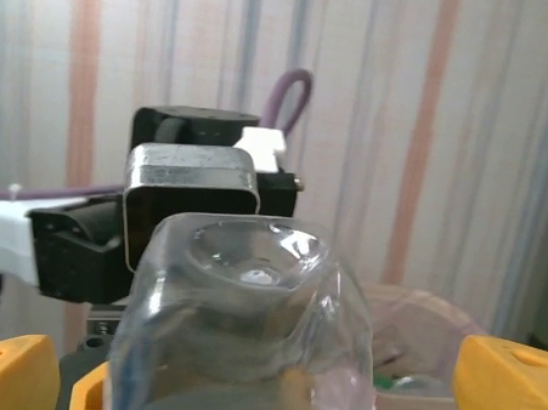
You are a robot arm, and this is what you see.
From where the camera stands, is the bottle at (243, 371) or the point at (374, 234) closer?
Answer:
The bottle at (243, 371), it seems.
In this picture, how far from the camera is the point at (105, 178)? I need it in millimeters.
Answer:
Around 697 mm.
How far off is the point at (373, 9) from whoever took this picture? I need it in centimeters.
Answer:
70.5 cm from the camera.
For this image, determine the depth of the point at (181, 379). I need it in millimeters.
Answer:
89 mm.
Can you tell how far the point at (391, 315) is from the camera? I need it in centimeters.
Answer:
70.4 cm or so.
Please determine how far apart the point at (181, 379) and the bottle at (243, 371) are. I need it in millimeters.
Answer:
12 mm or so.
